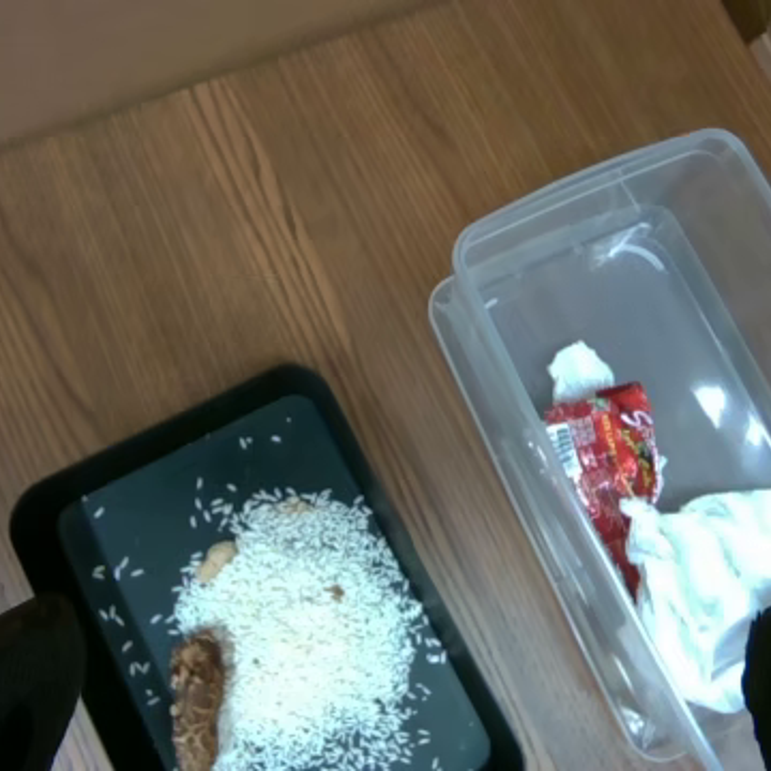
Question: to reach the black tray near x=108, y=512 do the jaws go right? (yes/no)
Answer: No

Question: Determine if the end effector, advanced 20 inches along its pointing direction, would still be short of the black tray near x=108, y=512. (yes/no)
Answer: No

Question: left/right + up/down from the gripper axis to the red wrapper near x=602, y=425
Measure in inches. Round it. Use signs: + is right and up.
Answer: (4, -5)

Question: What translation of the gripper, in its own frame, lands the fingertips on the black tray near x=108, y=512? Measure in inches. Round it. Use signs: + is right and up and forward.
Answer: (-7, -7, 10)

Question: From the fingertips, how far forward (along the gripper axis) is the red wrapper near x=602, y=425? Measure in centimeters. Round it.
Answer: 29

